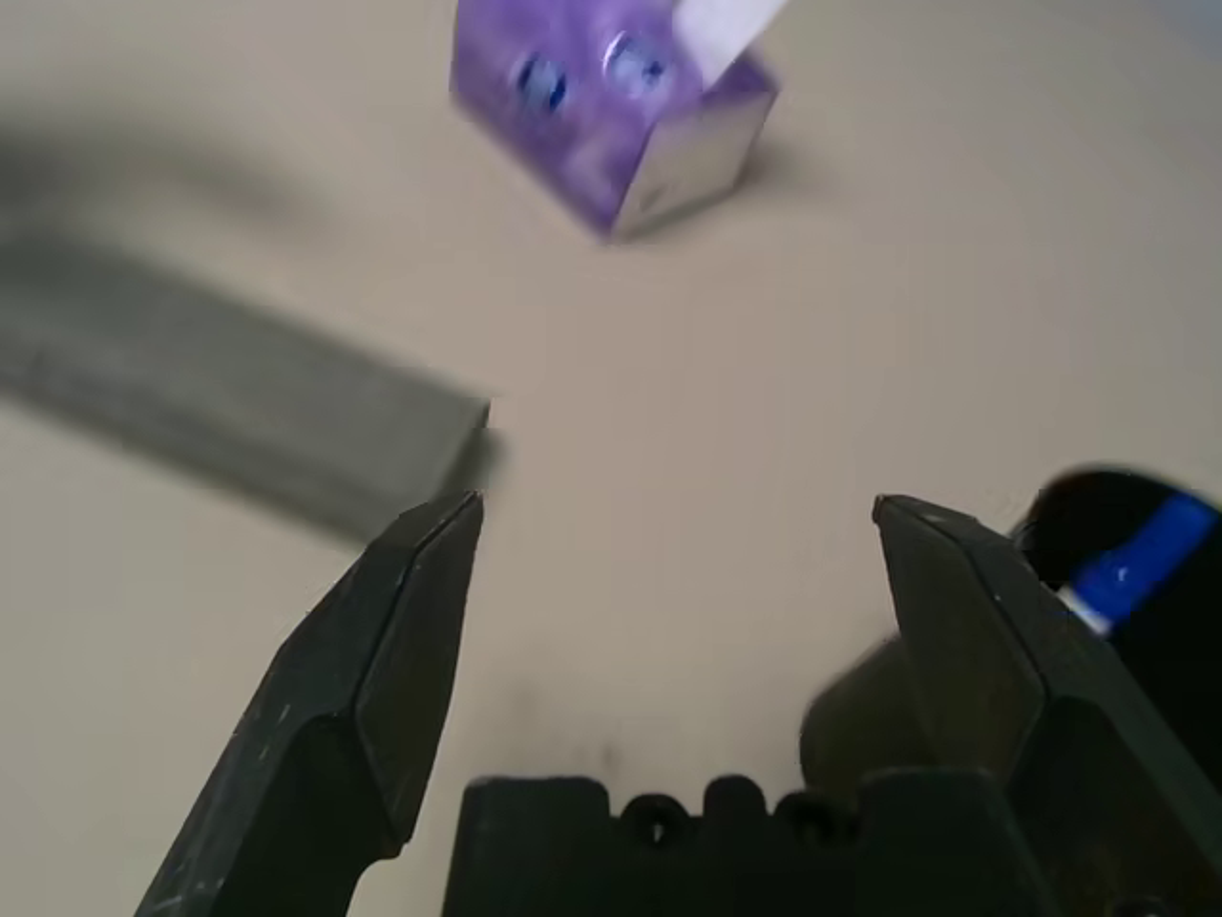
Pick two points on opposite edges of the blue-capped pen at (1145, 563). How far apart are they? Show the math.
Actual size ≈ 1.3 cm
Edge pixels: (1124, 541), (1162, 581)
Size in pixels = √((1162 - 1124)² + (581 - 541)²) = 55 px
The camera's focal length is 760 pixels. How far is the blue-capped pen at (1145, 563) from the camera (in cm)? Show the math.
Distance = focal length × actual size / size in pixels = 760 × 1.3 / 55 = 18.0 cm
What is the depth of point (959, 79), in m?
0.570
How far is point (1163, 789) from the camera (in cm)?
6.5
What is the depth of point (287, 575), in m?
0.216
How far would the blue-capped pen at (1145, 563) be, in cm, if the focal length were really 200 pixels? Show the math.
Distance = focal length × actual size / size in pixels = 200 × 1.3 / 55 = 4.7 cm
